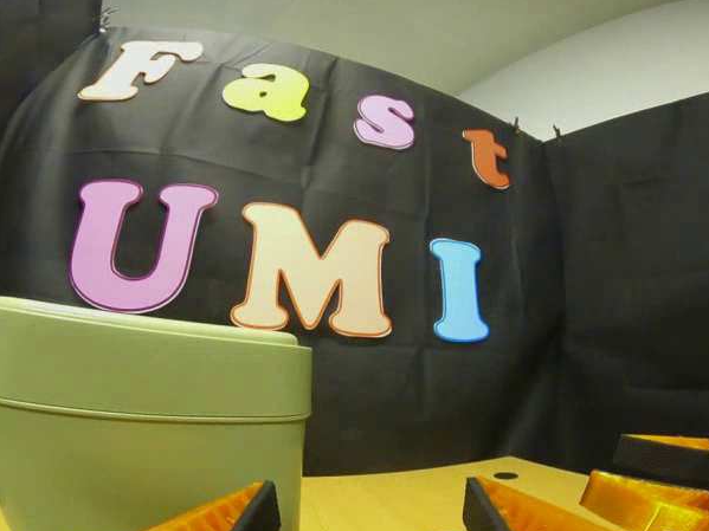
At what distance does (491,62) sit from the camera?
5.529ft

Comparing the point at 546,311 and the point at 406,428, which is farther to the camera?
the point at 546,311

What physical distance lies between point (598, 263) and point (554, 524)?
3.594 feet

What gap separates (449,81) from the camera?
1.844 metres

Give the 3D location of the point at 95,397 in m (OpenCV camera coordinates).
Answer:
(-0.107, 0.056, 0.119)

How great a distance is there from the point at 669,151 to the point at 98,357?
134.2cm

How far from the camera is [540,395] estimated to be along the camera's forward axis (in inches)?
35.39

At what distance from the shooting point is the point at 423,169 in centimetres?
93.8

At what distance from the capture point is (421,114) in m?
1.005

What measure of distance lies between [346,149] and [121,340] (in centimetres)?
81.0

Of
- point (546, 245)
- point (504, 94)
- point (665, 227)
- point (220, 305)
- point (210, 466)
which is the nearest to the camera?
point (210, 466)

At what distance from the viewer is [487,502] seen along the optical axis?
9.6cm

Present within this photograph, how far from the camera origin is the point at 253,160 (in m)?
0.758

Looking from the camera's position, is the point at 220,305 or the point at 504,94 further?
the point at 504,94

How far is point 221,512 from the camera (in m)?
0.095

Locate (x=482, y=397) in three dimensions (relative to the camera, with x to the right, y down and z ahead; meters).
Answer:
(0.311, 0.358, 0.826)

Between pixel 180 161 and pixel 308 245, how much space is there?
1.102 ft

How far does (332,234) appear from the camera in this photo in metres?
0.782

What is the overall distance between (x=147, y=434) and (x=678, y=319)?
42.16 inches

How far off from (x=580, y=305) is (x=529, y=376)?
28.3 centimetres

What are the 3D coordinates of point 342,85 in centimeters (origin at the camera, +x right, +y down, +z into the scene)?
(-3.7, -55.7, 92.3)

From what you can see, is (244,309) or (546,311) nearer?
(244,309)

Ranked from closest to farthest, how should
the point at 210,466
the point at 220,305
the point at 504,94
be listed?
the point at 210,466, the point at 220,305, the point at 504,94
